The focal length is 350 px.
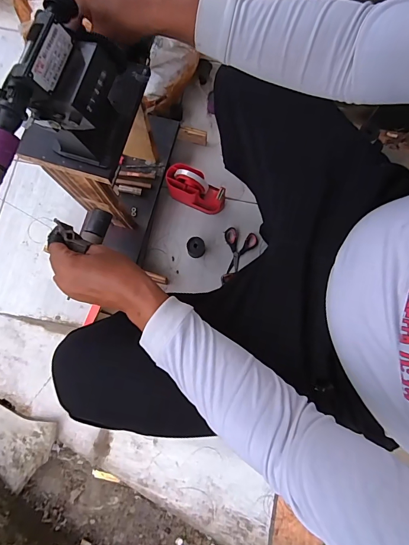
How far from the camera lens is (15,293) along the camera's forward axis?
0.861 metres

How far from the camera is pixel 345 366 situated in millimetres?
450

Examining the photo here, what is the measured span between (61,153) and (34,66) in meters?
0.176

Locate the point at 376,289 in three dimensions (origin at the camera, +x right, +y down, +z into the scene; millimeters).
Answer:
(198, 18, 408)

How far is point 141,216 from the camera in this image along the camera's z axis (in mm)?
821

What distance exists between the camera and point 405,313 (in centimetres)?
34.5

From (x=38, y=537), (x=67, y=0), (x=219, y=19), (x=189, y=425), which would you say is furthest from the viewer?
(x=38, y=537)

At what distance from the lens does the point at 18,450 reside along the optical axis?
81.3cm

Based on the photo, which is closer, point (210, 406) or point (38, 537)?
point (210, 406)

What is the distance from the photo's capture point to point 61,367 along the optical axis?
1.496 feet

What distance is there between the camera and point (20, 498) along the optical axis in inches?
32.28

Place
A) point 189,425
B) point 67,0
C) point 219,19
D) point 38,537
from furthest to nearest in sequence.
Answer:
point 38,537
point 189,425
point 219,19
point 67,0

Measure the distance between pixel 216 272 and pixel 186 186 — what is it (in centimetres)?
22.2

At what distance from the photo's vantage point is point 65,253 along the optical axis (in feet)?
1.429

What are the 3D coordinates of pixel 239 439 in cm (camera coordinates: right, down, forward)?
(3.7, 17.6, 38.5)

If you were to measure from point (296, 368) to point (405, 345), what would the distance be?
175mm

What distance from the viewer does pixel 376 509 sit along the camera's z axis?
0.871 ft

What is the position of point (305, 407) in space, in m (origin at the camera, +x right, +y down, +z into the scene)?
(0.113, 0.149, 0.403)

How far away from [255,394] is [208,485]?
1.740ft

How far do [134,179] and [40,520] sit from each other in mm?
796

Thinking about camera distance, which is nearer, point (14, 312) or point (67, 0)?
point (67, 0)

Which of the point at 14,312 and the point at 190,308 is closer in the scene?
the point at 190,308

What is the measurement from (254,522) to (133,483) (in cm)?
27.6
